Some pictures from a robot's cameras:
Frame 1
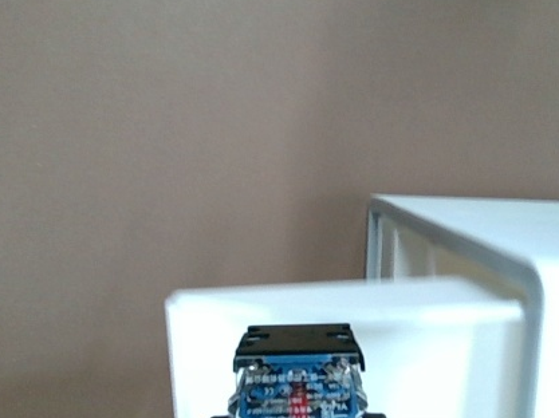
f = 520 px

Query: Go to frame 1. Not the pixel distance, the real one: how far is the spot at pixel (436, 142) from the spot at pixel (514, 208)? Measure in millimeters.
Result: 90 mm
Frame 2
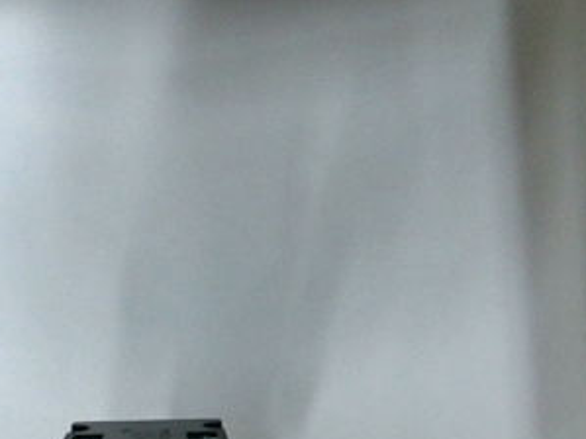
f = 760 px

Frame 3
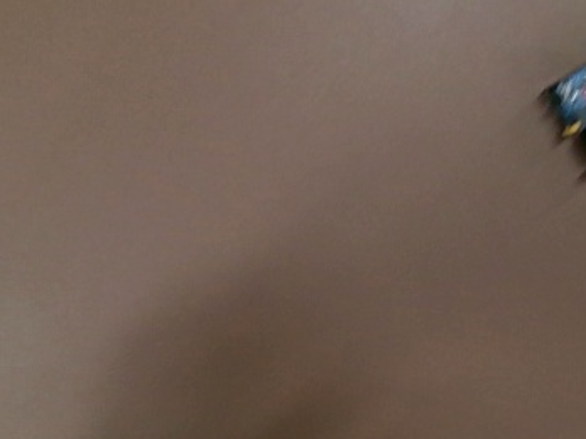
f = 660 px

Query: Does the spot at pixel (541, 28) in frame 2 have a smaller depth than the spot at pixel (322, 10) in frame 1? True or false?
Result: True
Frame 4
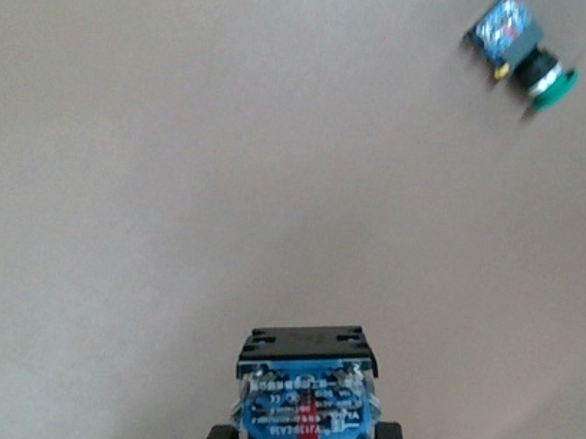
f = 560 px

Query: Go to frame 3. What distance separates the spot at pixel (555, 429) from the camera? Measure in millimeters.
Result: 531 mm
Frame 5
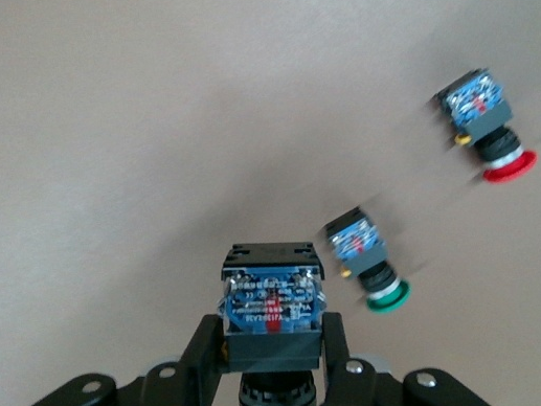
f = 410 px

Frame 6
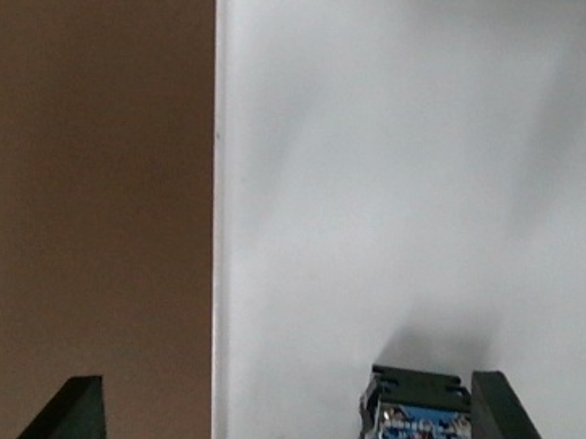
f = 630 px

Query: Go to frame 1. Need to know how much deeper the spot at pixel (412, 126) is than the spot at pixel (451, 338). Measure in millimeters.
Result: 181 mm
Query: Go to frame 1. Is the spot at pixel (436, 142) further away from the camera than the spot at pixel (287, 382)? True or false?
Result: True
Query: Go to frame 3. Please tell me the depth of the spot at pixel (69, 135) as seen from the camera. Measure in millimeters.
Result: 513 mm
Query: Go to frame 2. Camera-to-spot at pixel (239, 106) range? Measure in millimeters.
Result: 313 mm
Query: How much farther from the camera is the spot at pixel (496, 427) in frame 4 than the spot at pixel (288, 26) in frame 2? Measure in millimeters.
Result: 155 mm
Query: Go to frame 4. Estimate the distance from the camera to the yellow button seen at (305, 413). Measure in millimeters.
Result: 133 mm
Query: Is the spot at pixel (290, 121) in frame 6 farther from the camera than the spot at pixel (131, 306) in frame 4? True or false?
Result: False
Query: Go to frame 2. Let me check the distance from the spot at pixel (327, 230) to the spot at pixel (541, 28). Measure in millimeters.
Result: 114 mm
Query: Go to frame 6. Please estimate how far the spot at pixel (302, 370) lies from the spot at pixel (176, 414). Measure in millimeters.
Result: 205 mm
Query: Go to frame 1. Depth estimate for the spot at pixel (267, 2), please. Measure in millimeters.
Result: 438 mm
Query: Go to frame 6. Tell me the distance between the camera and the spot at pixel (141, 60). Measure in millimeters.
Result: 418 mm
